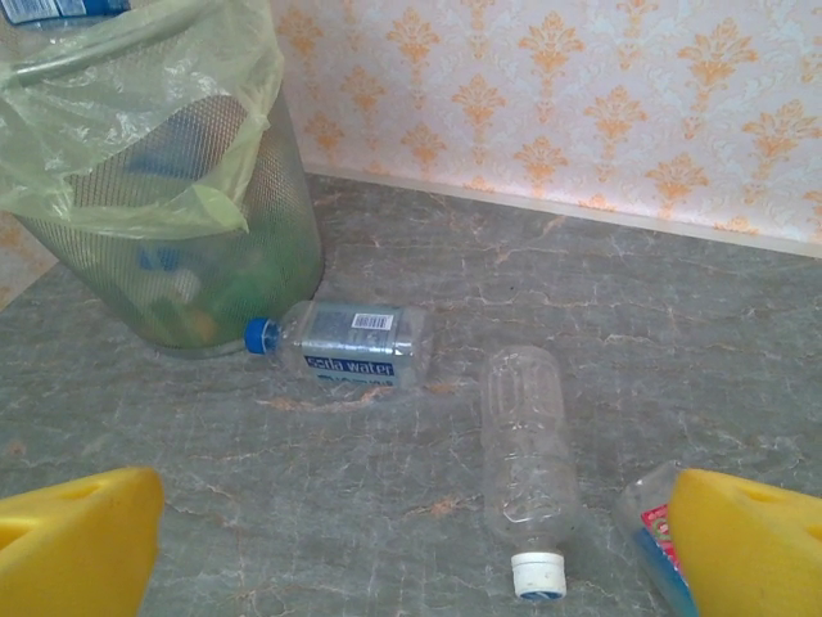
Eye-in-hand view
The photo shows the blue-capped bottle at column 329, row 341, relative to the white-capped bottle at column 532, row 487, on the left.
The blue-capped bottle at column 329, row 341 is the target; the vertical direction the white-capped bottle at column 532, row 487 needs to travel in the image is up.
